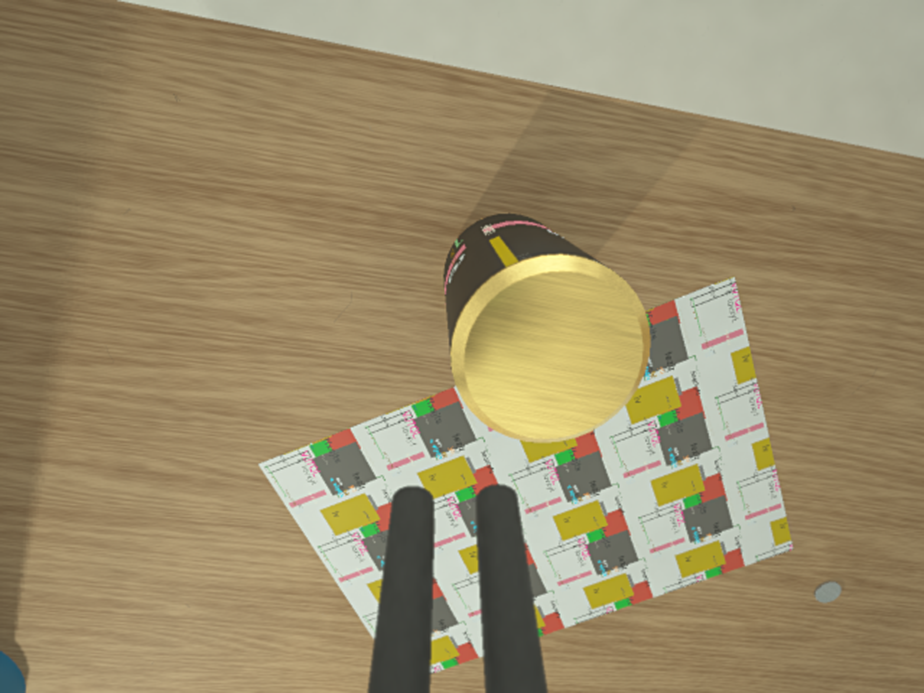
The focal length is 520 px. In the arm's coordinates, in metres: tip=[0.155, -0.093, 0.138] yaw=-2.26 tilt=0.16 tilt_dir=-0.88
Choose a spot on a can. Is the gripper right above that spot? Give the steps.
Can: at (540, 331)
Where the gripper would land: (442, 305)
Gap right in the image ~ 0.029 m
Gap up in the image ~ 0.026 m, after correcting for the viewing angle (in raw pixels, the point is below the landing spot)
Image right, in the arm's axes = (cos(yaw), sin(yaw)) = (cos(-2.26), sin(-2.26)) = (-0.636, -0.772)
Image up, in the arm's axes = (-sin(yaw), cos(yaw)) = (0.772, -0.636)
Move = gap right * image right + gap up * image up = 0.029 * (-0.636, -0.772) + 0.026 * (0.772, -0.636) = (0.002, -0.039) m
New position = tip + move = (0.155, -0.093) + (0.002, -0.039) = (0.157, -0.132) m
Length of the move = sqrt(0.002**2 + (-0.039)**2) = 0.039 m
Lined up (within 0.02 m)? 0.039 >= 0.02, so no
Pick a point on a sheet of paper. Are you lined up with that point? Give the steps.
Sheet of paper: at (579, 497)
Where the gripper would land: (442, 305)
Gap right in the image ~ 0.086 m
Gap up in the image ~ -0.130 m
Image right, in the arm's axes = (cos(yaw), sin(yaw)) = (cos(-2.26), sin(-2.26)) = (-0.636, -0.772)
Image up, in the arm's axes = (-sin(yaw), cos(yaw)) = (0.772, -0.636)
Move = gap right * image right + gap up * image up = 0.086 * (-0.636, -0.772) + (-0.130) * (0.772, -0.636) = (-0.155, 0.016) m
New position = tip + move = (0.155, -0.093) + (-0.155, 0.016) = (0.000, -0.077) m
Length of the move = sqrt((-0.155)**2 + 0.016**2) = 0.156 m
Lined up (within 0.02 m)? 0.156 >= 0.02, so no
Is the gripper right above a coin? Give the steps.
Coin: at (827, 591)
Where the gripper would land: (442, 305)
Gap right in the image ~ 0.274 m
Gap up in the image ~ -0.218 m
Image right, in the arm's axes = (cos(yaw), sin(yaw)) = (cos(-2.26), sin(-2.26)) = (-0.636, -0.772)
Image up, in the arm's axes = (-sin(yaw), cos(yaw)) = (0.772, -0.636)
Move = gap right * image right + gap up * image up = 0.274 * (-0.636, -0.772) + (-0.218) * (0.772, -0.636) = (-0.343, -0.073) m
New position = tip + move = (0.155, -0.093) + (-0.343, -0.073) = (-0.188, -0.166) m
Length of the move = sqrt((-0.343)**2 + (-0.073)**2) = 0.351 m
Lined up (within 0.02 m)? 0.351 >= 0.02, so no
